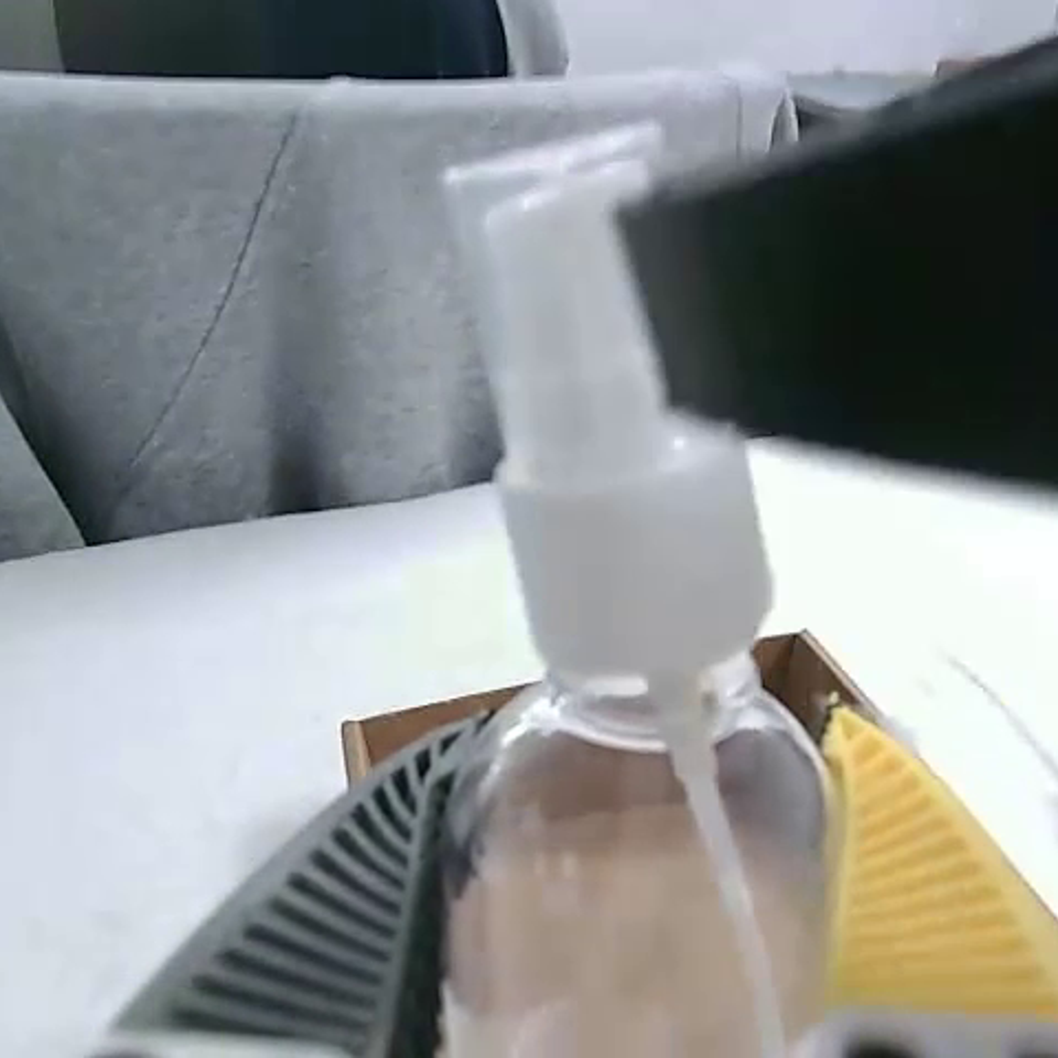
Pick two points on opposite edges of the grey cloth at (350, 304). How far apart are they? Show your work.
Real span ≈ 19.4 cm
Edge pixels: (350, 82), (350, 503)
Span in pixels = 503 − 82 = 421 px
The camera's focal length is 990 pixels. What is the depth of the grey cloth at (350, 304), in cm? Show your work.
Distance from the camera = focal length × real span / span in pixels = 990 × 19.4 / 421 = 45.6 cm
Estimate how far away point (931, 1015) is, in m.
0.078
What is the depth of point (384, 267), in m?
0.445
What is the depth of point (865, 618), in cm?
42.9
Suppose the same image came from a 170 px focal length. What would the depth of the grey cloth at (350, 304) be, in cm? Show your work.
Distance from the camera = focal length × real span / span in pixels = 170 × 19.4 / 421 = 7.8 cm
